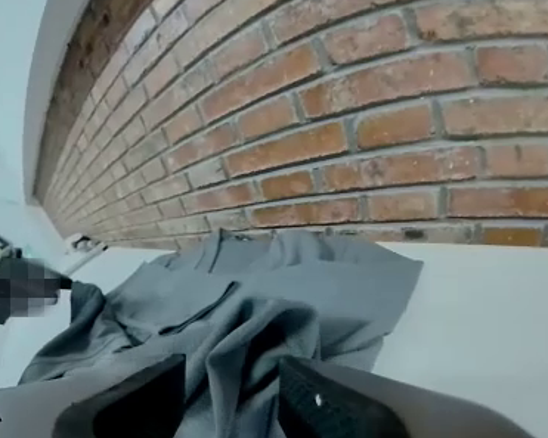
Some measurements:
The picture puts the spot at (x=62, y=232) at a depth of 161.2cm.
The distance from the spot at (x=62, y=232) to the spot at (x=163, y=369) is 255.5cm.
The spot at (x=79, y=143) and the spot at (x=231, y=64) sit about 75.9cm from each other.
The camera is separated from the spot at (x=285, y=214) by 44.4cm.
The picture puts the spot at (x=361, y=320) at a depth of 19.2cm.
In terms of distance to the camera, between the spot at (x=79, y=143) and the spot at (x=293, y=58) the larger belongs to the spot at (x=79, y=143).
